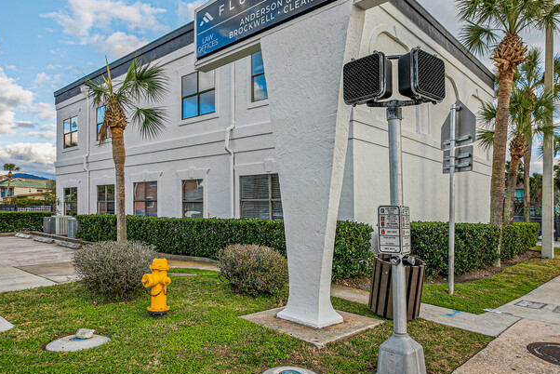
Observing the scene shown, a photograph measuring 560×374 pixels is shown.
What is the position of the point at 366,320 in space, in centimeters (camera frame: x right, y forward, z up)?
(120, 545, -183)

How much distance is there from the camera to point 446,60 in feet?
50.2

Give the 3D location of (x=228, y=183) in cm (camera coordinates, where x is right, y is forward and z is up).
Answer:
(-166, 1308, 11)

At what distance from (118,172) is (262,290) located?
5.54 meters

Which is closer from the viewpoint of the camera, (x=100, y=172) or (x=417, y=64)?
(x=417, y=64)

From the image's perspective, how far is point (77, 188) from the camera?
20936mm

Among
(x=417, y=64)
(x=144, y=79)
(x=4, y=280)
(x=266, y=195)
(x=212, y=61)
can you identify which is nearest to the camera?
(x=417, y=64)

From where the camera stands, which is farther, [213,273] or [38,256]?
[38,256]

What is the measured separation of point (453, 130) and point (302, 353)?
5.44 metres

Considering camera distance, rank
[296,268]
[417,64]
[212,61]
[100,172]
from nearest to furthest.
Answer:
[417,64] → [296,268] → [212,61] → [100,172]

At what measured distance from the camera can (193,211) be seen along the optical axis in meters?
14.5

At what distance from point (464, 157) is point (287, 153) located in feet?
13.3

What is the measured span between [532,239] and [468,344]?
47.0 ft

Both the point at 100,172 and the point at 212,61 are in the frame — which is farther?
the point at 100,172

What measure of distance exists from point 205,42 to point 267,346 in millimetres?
4816

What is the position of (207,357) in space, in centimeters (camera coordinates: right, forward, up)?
(-71, 404, -170)

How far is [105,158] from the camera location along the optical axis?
18.8m

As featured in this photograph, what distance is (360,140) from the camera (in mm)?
10173

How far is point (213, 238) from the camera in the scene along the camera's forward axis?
37.4ft

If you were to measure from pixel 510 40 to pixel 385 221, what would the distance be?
10.8 metres

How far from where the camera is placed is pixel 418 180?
1321 centimetres

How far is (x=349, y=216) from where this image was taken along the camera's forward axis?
32.5 feet

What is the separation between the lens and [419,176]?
523 inches
